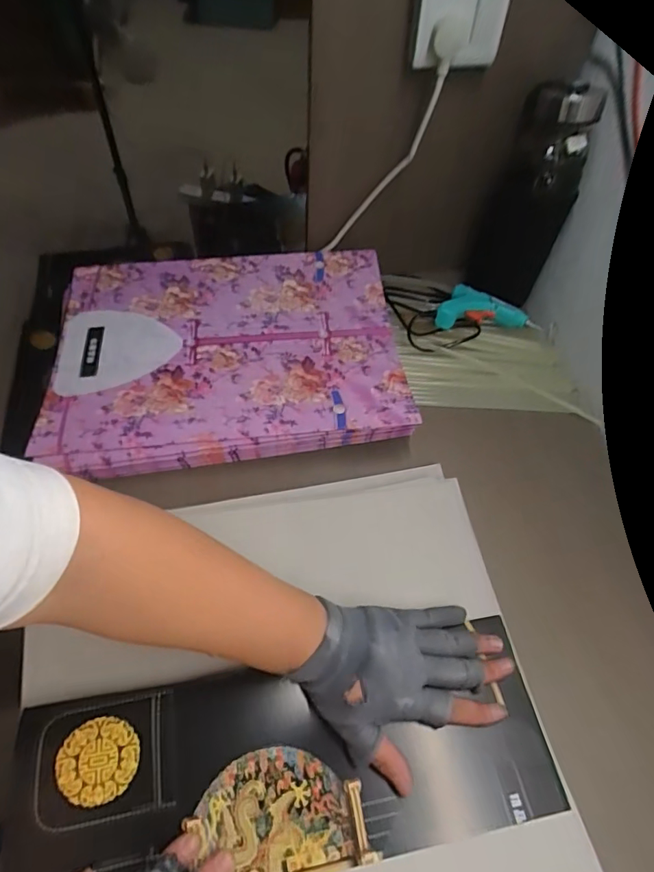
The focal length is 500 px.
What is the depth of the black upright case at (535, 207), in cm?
59.0
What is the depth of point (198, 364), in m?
0.57
